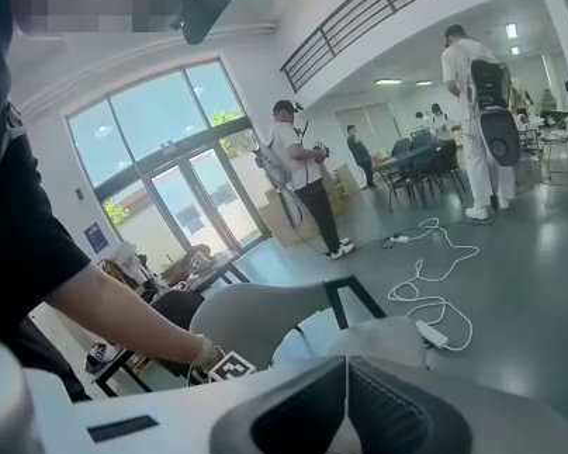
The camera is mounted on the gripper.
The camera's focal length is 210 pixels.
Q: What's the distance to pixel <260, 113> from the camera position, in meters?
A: 4.846 meters.
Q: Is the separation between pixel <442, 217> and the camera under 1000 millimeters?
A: Nope.
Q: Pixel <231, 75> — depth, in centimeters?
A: 459.5 centimeters.
